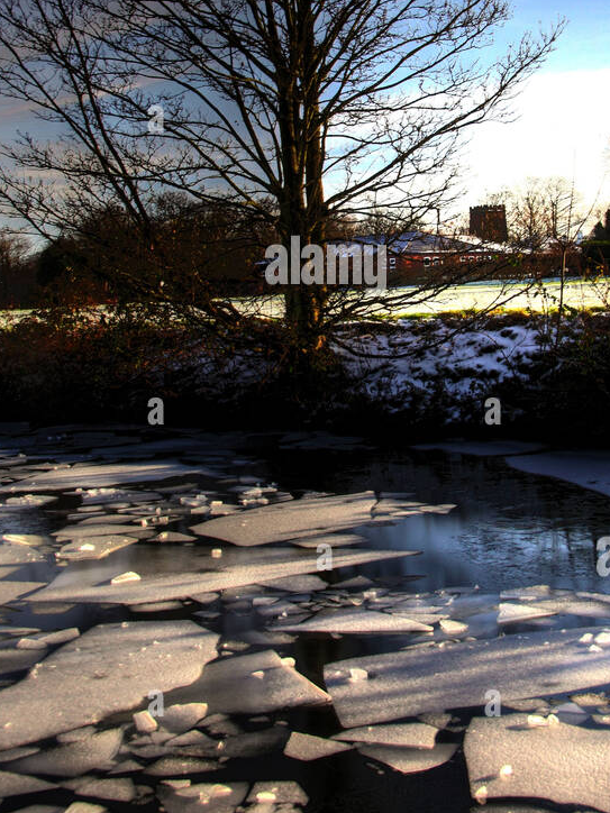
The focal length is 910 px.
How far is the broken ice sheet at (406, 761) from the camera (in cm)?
310.9
